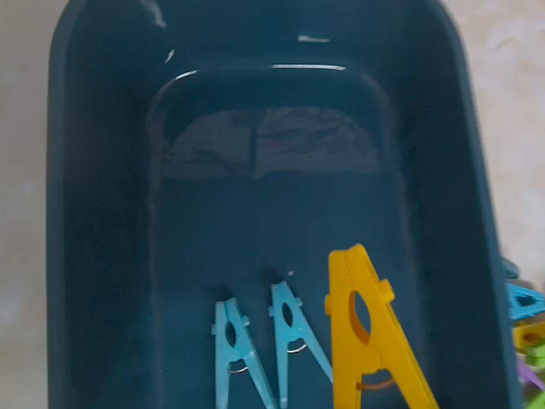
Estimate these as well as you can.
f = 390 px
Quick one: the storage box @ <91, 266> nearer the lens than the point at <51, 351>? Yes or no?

no

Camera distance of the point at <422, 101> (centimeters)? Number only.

18.9

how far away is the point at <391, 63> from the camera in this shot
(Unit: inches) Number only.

8.1

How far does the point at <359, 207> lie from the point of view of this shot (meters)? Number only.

0.204

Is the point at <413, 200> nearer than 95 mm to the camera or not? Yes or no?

no

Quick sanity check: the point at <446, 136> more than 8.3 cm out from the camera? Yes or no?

yes

